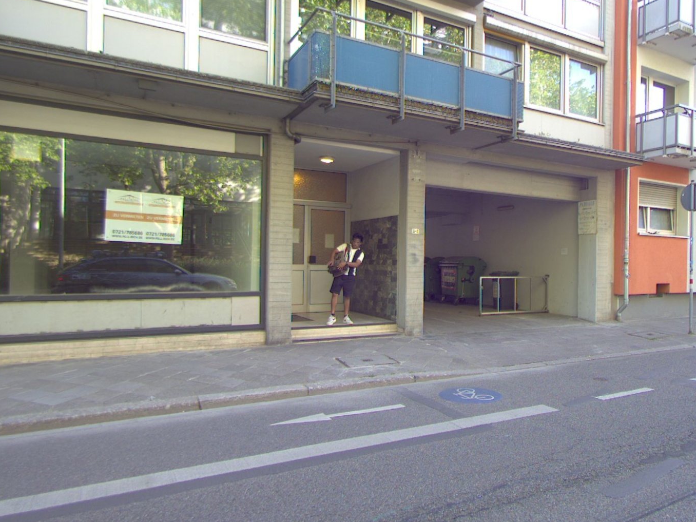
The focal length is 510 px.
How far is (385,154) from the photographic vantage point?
391 inches

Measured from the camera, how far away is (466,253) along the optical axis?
1498 centimetres

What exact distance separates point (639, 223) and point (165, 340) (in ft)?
37.7

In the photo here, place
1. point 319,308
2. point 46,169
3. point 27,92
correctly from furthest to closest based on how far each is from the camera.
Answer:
point 46,169 > point 319,308 > point 27,92

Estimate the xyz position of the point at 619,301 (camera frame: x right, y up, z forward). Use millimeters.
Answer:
(6563, -949, 11572)

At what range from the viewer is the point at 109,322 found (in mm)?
7563

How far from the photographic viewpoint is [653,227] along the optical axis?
41.7 ft

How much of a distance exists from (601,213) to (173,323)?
9.67 m

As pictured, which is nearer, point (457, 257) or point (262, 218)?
point (262, 218)

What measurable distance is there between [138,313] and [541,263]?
9.94 metres

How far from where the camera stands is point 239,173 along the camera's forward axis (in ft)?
31.1

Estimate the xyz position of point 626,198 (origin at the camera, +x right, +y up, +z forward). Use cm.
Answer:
(685, 147, 1177)

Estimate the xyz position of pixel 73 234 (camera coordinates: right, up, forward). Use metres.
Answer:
(-10.00, 0.95, 19.82)

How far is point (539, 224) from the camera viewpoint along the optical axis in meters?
13.3

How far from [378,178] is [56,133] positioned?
5441 millimetres

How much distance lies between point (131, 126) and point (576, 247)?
987cm

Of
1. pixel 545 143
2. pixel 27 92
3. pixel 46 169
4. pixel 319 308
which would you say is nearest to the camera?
pixel 27 92

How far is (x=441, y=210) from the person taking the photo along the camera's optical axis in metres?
16.9

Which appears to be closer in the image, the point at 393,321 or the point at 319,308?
the point at 393,321

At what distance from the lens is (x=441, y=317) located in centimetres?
1098

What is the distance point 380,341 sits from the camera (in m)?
8.56

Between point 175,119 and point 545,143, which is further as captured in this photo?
point 545,143

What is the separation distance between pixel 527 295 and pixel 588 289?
6.16 feet
